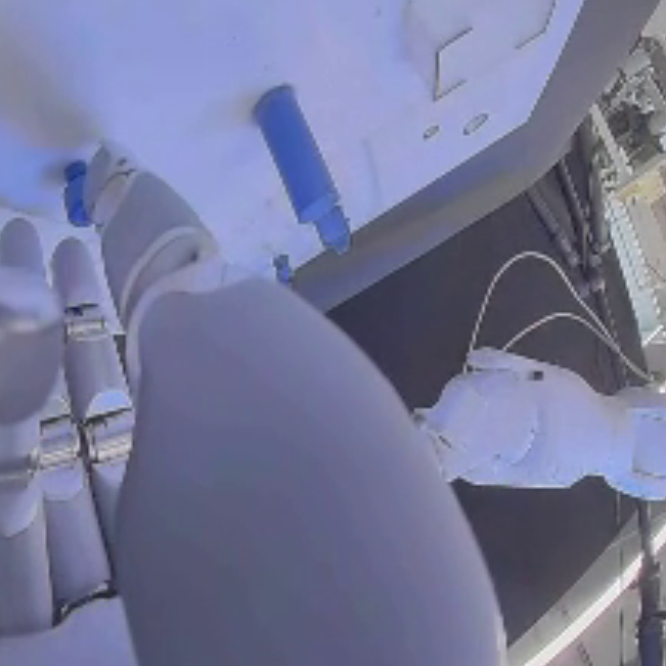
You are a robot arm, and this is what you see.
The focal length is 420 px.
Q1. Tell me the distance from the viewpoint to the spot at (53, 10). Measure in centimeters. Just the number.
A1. 7.6

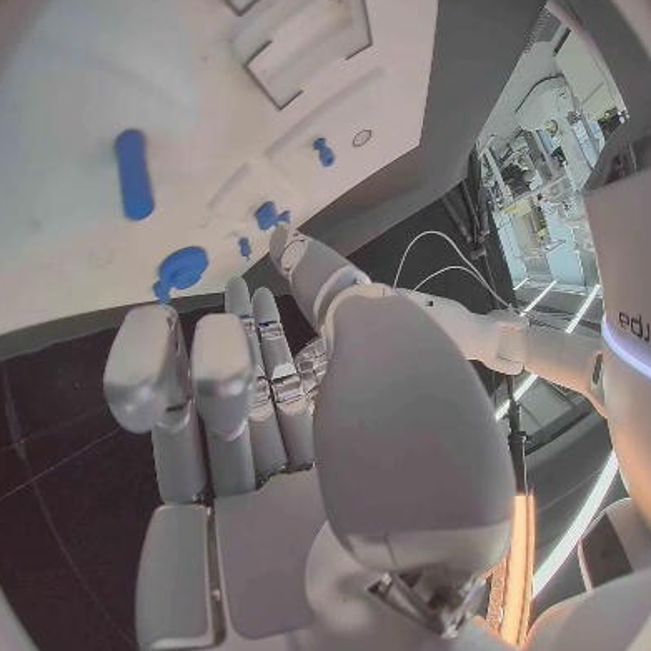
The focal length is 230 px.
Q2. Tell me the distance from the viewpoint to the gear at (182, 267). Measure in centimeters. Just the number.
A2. 22.0

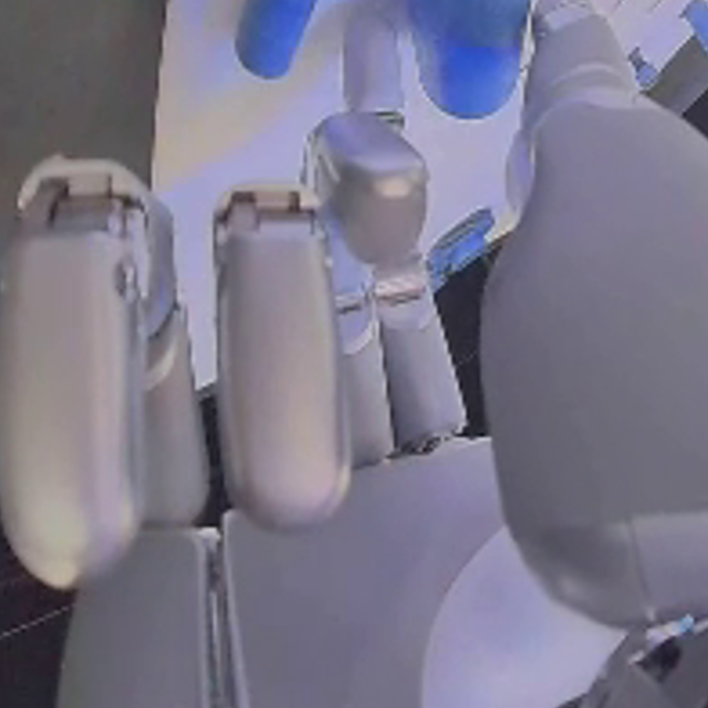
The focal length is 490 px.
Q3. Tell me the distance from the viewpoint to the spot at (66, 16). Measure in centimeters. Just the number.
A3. 8.2

